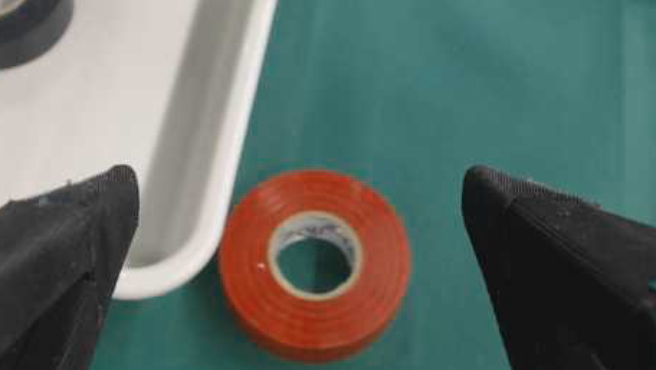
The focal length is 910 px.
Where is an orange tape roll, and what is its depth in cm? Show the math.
Pixel: (308, 205)
Edge pixels: (220, 267), (410, 267)
Size in pixels = 410 - 220 = 190 px
Physical size ≈ 7.3 cm
Distance from the camera = focal length · physical size / size in pixels = 910 · 7.3 / 190 = 35.0 cm
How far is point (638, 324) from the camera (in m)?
0.10
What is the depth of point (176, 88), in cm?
41.0
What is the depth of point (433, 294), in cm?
36.7
